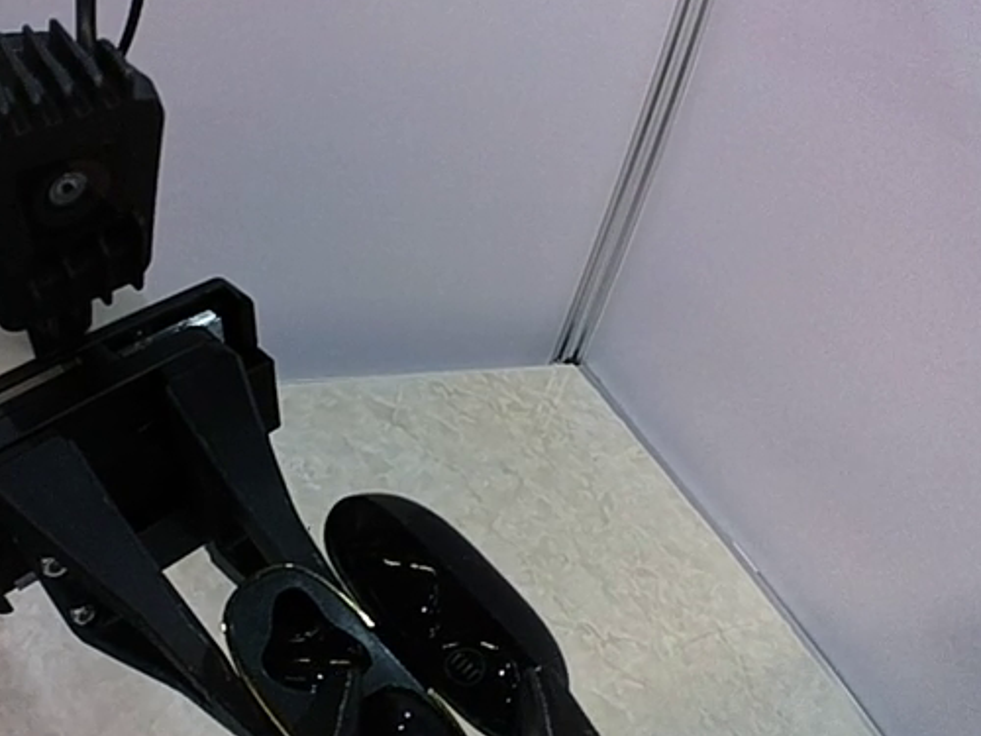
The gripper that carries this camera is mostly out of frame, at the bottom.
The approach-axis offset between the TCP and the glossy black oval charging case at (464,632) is 1 cm.
